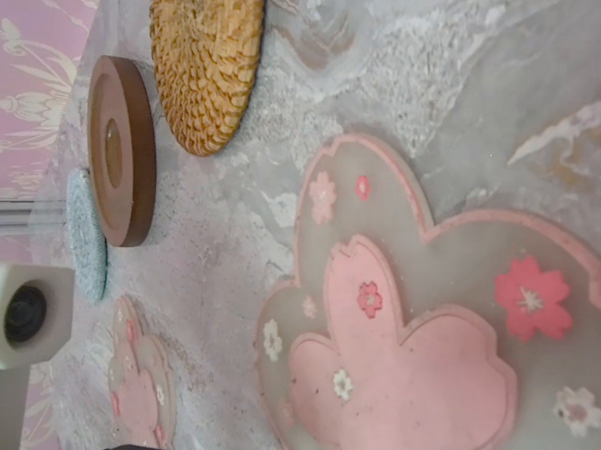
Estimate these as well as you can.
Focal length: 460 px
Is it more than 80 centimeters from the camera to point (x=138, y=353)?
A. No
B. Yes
A
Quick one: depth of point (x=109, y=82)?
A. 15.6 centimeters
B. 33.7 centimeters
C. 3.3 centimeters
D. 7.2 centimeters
B
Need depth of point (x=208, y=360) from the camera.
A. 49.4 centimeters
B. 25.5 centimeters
B
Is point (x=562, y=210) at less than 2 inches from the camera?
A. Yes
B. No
B
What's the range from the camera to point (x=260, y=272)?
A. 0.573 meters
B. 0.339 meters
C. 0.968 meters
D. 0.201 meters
D
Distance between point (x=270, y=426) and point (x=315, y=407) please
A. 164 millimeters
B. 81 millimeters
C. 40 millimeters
C
